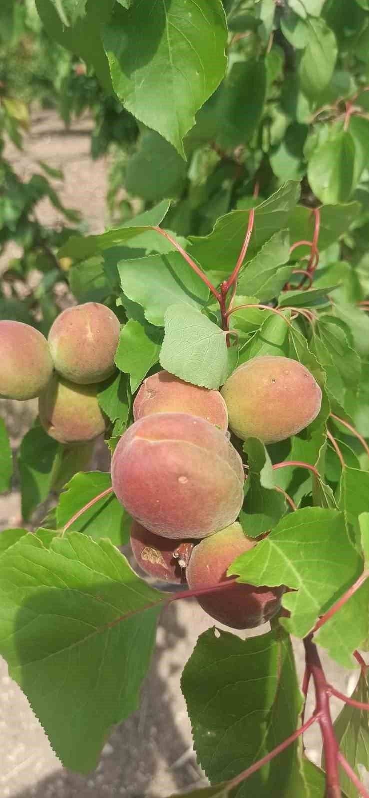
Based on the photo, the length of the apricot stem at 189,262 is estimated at 1.6 inches.
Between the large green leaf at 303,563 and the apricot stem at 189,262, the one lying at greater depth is the apricot stem.
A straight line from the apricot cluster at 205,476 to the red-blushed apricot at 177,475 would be 0.4 inches long.
